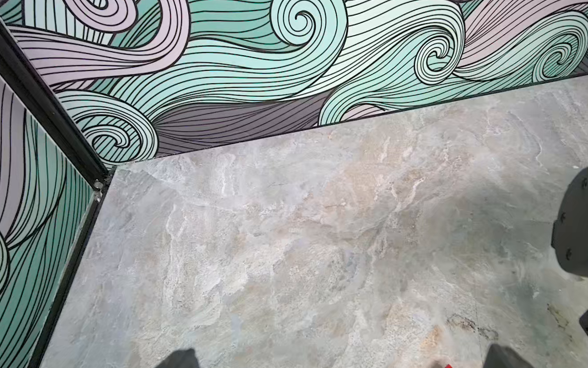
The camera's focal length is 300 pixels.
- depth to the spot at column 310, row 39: 22.4 inches
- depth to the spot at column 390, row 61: 24.0 inches
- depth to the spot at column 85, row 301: 17.0 inches
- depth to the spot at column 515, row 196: 16.9 inches
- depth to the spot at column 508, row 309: 12.5 inches
